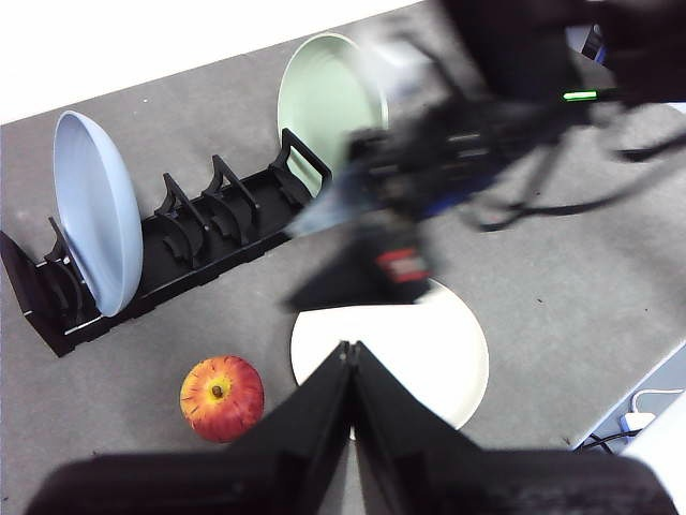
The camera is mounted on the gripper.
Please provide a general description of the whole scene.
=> A grey surface holds a black rack with a light blue dish and a pale green dish standing in it, along with a red and yellow apple and a white plate lying flat. A dark robotic arm with cables extends in from the upper right, above the white plate. Black gripper fingers are visible at the bottom edge, and a white cable and plug appear at the lower right.
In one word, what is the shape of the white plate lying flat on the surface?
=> Round
What's the z-distance of the spot at (247,152) from the camera? [millimeters] A rough figure will do. Just the number.
=> 707
Of the spot at (447,114) and the plate @ (428,353), is the latter farther from the camera? Reply YES or NO.
=> YES
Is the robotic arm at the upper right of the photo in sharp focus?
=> No, it is blurred.
The plate @ (428,353) to the rack @ (193,241), how far? [millimeters] A rough figure will do. Just the number.
=> 296
Work out whether the rack @ (193,241) or the spot at (153,400) is the more distant one.
=> rack @ (193,241)
